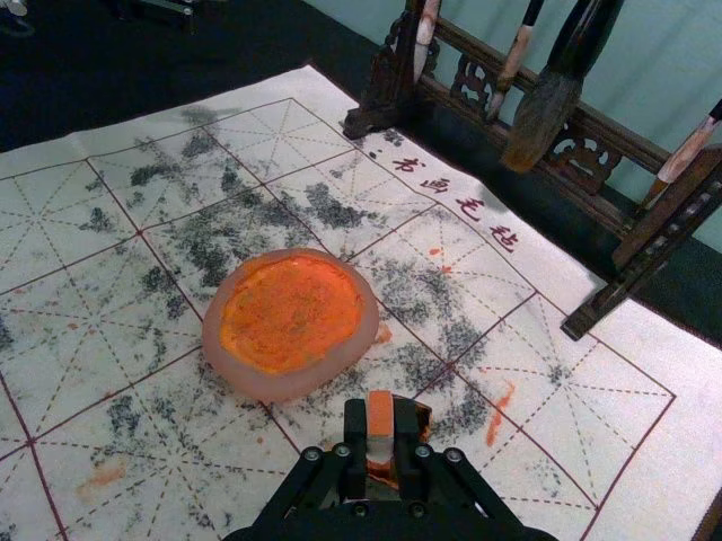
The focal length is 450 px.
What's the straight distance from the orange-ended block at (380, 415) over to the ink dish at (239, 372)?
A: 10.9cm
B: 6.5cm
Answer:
A
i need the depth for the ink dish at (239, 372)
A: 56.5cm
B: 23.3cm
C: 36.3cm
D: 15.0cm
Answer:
B
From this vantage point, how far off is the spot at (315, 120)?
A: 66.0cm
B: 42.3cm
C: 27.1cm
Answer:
B
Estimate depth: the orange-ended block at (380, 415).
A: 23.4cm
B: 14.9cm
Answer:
B
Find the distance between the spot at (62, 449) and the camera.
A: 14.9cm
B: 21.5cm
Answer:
B
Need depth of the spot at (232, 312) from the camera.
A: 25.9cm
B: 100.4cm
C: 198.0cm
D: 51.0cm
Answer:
A
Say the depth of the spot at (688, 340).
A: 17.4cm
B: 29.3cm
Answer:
B
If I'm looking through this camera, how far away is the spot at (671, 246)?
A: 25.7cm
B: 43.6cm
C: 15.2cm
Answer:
A
